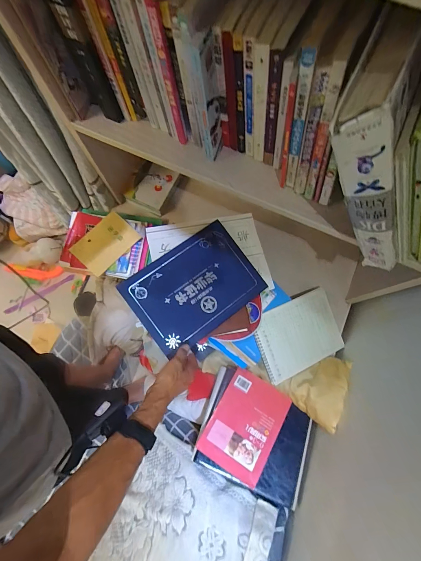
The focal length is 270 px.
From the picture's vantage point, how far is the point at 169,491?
2.372ft

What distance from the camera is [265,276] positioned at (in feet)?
2.414

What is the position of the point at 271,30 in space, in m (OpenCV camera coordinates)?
(0.082, -0.338, 0.358)

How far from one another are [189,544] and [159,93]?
0.965 metres

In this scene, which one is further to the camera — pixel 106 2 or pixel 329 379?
pixel 329 379

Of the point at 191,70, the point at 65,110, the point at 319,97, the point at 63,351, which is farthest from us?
the point at 63,351

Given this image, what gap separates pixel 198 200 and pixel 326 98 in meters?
0.604

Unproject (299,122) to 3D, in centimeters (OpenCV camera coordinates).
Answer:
(13.4, -24.0, 40.2)

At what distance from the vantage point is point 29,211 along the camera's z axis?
5.320 ft

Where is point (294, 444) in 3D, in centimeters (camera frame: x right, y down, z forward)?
(22.0, 43.1, 69.9)

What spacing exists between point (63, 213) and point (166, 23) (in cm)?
101.7

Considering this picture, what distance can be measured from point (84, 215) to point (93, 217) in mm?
31

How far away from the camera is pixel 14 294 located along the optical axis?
5.745 ft

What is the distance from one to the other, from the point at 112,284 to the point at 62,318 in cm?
83.1

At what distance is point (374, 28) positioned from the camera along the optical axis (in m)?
0.301

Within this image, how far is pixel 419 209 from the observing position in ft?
1.304

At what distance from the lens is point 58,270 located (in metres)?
1.731

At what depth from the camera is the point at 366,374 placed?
2.213 feet

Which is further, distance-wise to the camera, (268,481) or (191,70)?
(268,481)

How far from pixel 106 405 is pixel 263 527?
1.652ft

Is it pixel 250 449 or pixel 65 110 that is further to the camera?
pixel 250 449

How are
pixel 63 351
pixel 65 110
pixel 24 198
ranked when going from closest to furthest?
pixel 65 110
pixel 63 351
pixel 24 198

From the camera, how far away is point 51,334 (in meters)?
1.612
